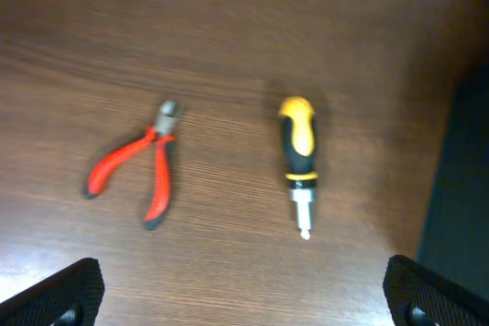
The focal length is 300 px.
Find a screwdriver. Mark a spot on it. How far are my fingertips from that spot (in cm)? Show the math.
Where the fingertips would meet: pixel (242, 272), depth ≈ 9.5 cm
Screwdriver: pixel (297, 112), depth ≈ 23.9 cm
Ahead = object depth − fingertip depth = 23.9 − 9.5 = 14.4 cm
Right of the fingertips ≈ 4.2 cm
Down from the fingertips ≈ -7.7 cm
Straight-line distance = √(ahead² + right² + down²) = √(14.4² + 4.2² + (-7.7)²) = 16.9 cm
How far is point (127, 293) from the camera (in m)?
0.262
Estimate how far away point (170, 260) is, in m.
0.263
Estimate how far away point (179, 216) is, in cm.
26.4
